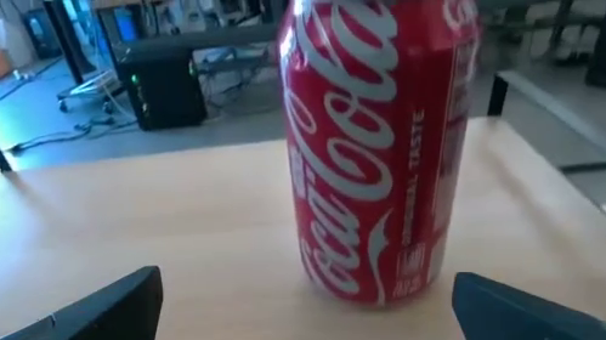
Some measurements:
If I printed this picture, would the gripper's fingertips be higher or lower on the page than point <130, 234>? In the picture, the gripper's fingertips appear lower than point <130, 234>.
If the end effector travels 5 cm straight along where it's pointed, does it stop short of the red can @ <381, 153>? nope
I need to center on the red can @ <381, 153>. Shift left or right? Right, I think.
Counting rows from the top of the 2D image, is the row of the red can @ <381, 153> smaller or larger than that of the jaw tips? The row number is smaller for the red can @ <381, 153>.
